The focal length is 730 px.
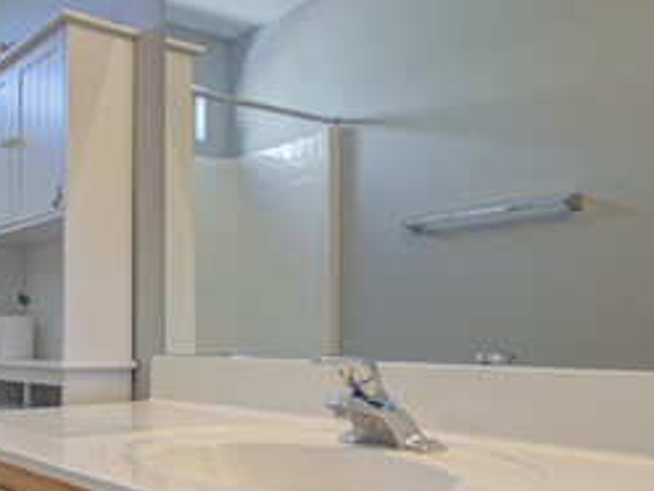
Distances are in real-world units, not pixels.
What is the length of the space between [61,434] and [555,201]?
2.72 feet

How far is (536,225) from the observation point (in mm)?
1140

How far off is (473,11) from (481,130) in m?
0.19

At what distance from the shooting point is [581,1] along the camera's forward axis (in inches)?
45.0

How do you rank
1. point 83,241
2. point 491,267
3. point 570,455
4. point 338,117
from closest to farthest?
1. point 570,455
2. point 491,267
3. point 338,117
4. point 83,241

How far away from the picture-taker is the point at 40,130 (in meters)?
1.86

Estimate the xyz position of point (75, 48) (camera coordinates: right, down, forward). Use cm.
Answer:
(-63, -48, 178)

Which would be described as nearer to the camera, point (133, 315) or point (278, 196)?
point (278, 196)

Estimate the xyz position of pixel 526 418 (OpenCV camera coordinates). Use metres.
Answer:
(0.26, 0.24, 1.07)

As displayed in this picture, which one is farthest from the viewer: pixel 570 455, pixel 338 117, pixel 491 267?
pixel 338 117

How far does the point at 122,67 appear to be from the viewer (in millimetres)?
1862

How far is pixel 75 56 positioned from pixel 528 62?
3.61 ft

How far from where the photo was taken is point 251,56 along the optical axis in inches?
63.7

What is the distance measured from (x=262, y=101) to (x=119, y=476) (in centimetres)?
98

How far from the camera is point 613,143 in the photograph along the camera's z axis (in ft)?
3.55

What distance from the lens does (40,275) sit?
7.25 feet

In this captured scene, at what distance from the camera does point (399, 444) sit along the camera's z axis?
3.40 feet

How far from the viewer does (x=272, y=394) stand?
1.44 m

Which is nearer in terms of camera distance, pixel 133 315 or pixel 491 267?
pixel 491 267

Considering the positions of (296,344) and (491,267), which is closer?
(491,267)

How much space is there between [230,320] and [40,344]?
87 cm

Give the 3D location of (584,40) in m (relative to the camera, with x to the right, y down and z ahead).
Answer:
(0.33, -0.27, 1.14)

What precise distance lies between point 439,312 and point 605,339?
261 mm
